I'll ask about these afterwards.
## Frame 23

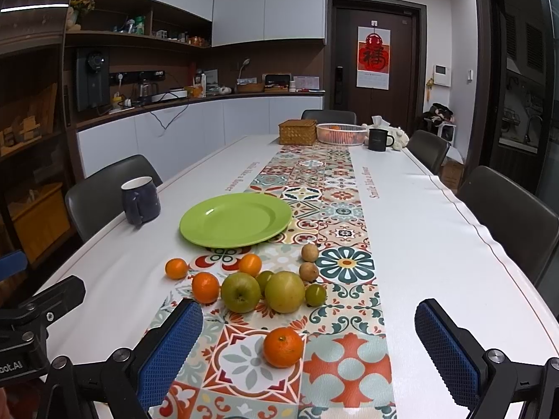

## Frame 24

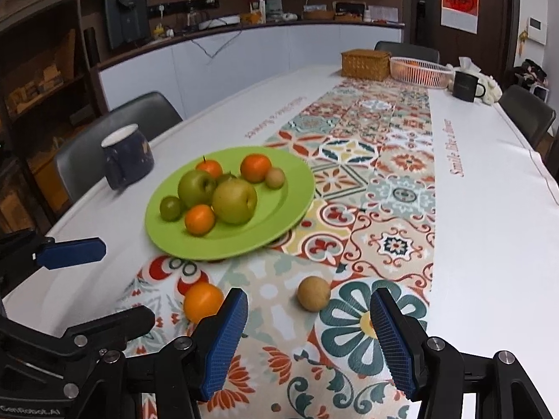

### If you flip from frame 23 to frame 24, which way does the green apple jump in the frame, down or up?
up

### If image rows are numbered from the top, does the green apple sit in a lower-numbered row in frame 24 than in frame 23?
yes

